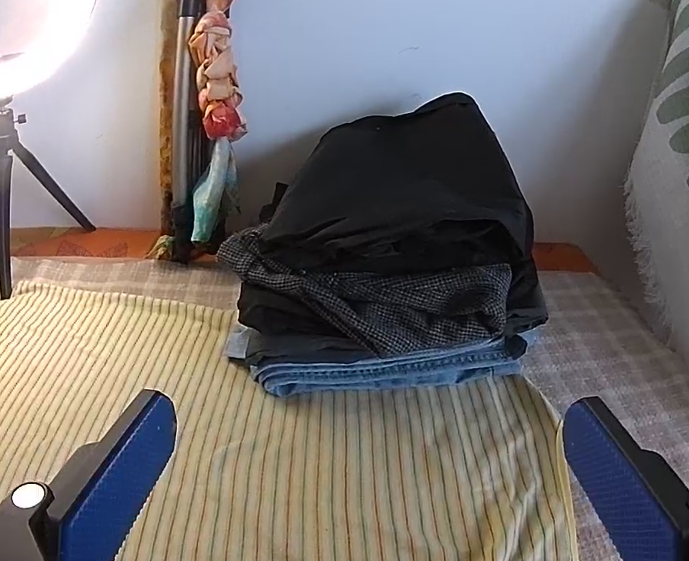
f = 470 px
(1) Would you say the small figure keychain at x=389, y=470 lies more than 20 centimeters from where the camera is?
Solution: small figure keychain not found
(2) Where in the image do you see a scarf, and how far from the camera (in centimeters)?
Solution: x=203, y=101, 42 centimeters
(3) the depth at pixel x=388, y=441 (centimeters)? A rough figure will do. Number only.
Solution: 33
